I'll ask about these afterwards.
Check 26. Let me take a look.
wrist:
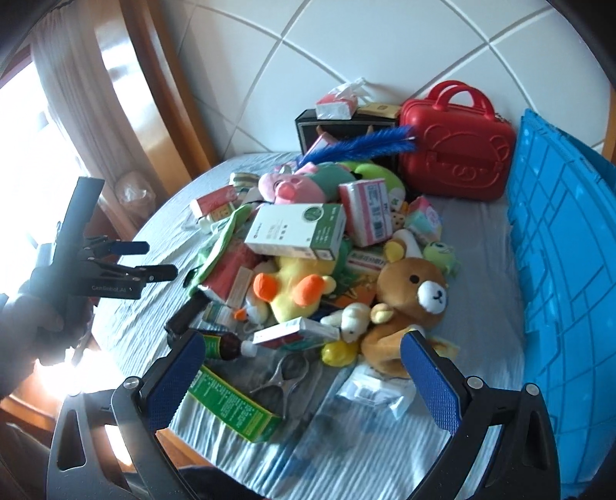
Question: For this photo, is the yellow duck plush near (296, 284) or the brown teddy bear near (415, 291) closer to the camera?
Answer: The brown teddy bear.

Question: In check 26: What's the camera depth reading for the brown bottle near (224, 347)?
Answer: 357 mm.

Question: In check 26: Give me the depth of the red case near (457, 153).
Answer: 423 mm.

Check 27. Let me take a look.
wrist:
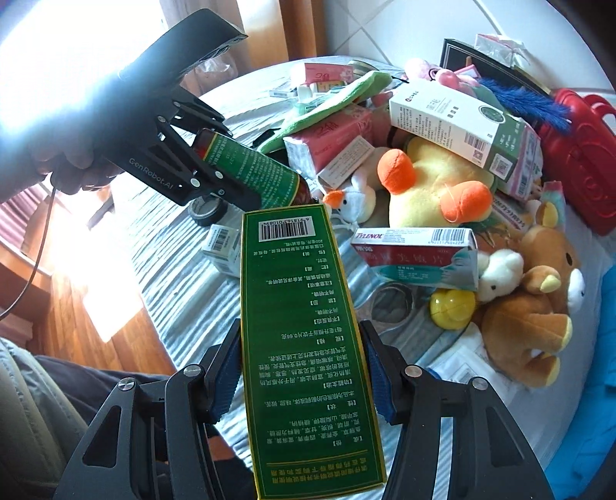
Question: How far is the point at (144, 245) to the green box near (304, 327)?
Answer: 329 mm.

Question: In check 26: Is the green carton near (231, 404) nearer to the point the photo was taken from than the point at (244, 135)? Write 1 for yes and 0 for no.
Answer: 1

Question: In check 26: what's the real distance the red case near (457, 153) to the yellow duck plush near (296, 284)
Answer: 465 mm.

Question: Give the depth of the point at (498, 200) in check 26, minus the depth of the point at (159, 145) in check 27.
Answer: 365 mm.

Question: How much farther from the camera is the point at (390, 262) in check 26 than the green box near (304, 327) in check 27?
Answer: 249 mm.

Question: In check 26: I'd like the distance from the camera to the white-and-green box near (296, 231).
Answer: 336 mm.

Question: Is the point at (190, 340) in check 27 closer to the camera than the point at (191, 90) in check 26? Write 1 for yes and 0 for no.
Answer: 1

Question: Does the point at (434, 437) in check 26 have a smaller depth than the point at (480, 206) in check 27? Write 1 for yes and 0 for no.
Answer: 0

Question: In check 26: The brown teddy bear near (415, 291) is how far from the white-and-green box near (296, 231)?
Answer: 185 mm.

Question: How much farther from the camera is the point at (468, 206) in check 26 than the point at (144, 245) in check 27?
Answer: 193 mm.

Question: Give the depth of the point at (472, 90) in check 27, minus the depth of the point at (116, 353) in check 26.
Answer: -213 mm.

